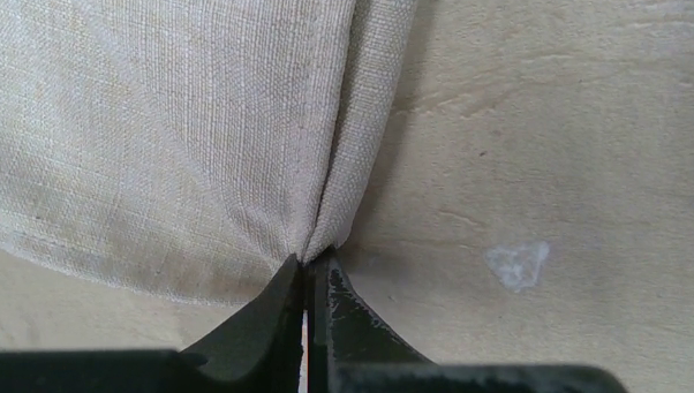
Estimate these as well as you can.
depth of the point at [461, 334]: 6.1 inches.
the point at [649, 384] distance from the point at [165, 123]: 6.4 inches.
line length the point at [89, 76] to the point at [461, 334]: 5.4 inches.
